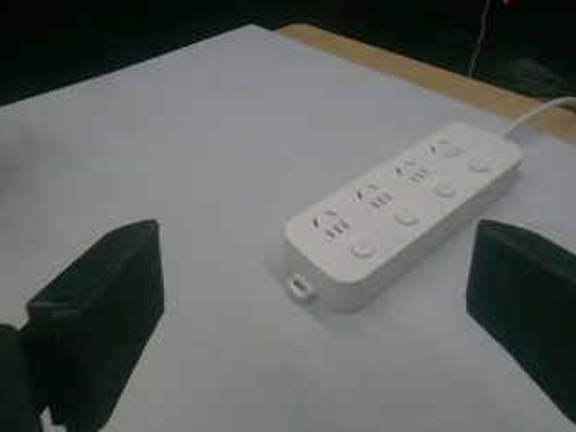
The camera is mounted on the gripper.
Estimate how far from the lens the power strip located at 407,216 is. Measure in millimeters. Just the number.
260
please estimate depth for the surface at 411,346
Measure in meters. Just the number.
0.232
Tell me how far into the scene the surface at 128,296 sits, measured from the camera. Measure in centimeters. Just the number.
7.4
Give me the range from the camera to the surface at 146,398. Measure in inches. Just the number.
8.3
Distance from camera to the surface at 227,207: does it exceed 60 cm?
no
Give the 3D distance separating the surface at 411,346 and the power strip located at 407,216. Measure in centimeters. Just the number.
8.1
